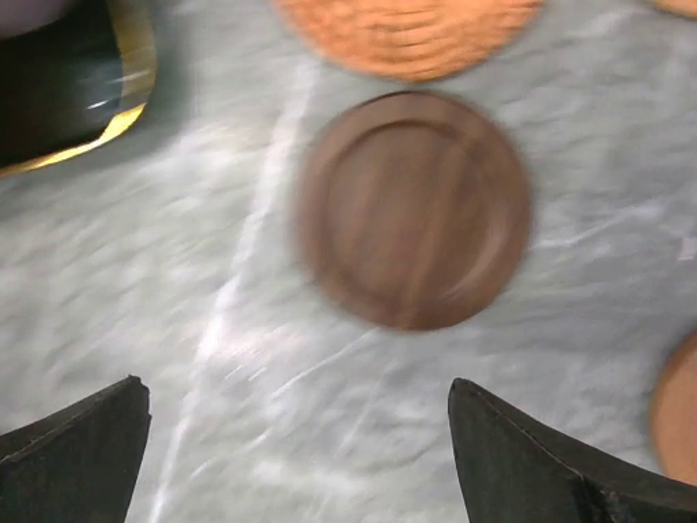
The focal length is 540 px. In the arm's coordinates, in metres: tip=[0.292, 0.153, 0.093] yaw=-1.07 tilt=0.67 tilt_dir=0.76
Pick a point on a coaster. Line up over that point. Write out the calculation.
Coaster: at (407, 40)
Where the gripper would land: (343, 326)
Error right in the image ≈ 0.024 m
Error up in the image ≈ 0.107 m
Image right, in the arm's axes = (cos(yaw), sin(yaw)) = (cos(-1.07), sin(-1.07)) = (0.480, -0.877)
Image up, in the arm's axes = (-sin(yaw), cos(yaw)) = (0.877, 0.480)
Move = error right × image right + error up × image up = 0.024 × (0.480, -0.877) + 0.107 × (0.877, 0.480) = (0.105, 0.030) m
Goal = tip + move = (0.292, 0.153) + (0.105, 0.030) = (0.397, 0.183) m
Distance to move = √(0.105² + 0.030²) = 0.109 m
Already lined up (within 0.02 m)? 0.109 ≥ 0.02, so no
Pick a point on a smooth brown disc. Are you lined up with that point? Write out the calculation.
Smooth brown disc: at (413, 203)
Where the gripper would land: (343, 326)
Error right in the image ≈ 0.027 m
Error up in the image ≈ 0.050 m
Image right, in the arm's axes = (cos(yaw), sin(yaw)) = (cos(-1.07), sin(-1.07)) = (0.480, -0.877)
Image up, in the arm's axes = (-sin(yaw), cos(yaw)) = (0.877, 0.480)
Move = error right × image right + error up × image up = 0.027 × (0.480, -0.877) + 0.050 × (0.877, 0.480) = (0.057, 0.000) m
Goal = tip + move = (0.292, 0.153) + (0.057, 0.000) = (0.349, 0.153) m
Distance to move = √(0.057² + 0.000²) = 0.057 m
Lined up (within 0.02 m)? 0.057 ≥ 0.02, so no
